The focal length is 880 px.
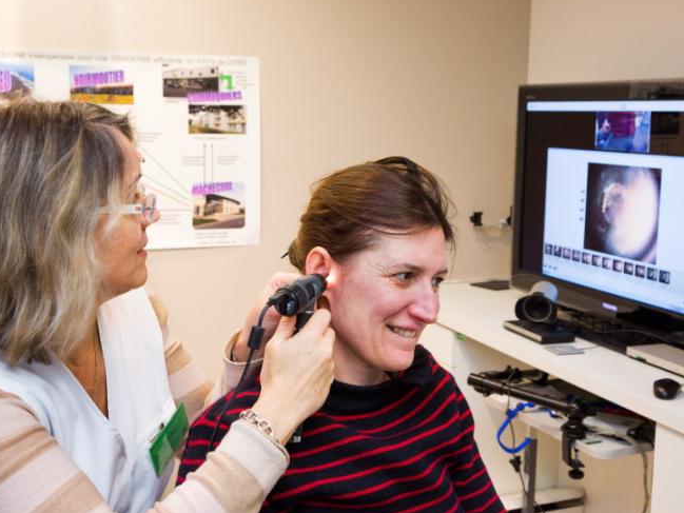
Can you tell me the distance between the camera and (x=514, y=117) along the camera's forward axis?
10.8ft

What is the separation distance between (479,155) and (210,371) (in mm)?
1258

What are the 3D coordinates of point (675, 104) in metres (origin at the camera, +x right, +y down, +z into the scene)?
(0.85, -0.39, 2.22)

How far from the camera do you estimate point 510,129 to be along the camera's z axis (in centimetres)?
330

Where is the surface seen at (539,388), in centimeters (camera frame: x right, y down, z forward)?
(55, 37, 245)

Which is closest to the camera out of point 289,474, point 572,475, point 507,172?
point 289,474

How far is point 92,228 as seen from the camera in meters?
1.40

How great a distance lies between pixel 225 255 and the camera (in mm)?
2944

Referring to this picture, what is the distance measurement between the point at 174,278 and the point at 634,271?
1.44m

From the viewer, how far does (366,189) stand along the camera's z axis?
4.79 feet

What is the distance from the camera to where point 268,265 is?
3.01 metres

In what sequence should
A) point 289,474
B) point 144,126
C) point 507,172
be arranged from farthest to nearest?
1. point 507,172
2. point 144,126
3. point 289,474

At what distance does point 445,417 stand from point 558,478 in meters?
1.84

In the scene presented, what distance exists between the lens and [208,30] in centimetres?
281

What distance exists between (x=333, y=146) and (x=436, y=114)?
0.42 metres

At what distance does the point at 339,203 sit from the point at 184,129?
4.92ft

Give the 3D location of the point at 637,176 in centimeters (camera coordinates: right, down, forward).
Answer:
(79, -22, 235)

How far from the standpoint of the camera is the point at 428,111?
315 cm

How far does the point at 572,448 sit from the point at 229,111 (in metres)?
1.51

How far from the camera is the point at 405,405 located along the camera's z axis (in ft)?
5.01

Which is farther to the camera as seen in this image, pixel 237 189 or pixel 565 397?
pixel 237 189

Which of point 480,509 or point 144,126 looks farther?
point 144,126
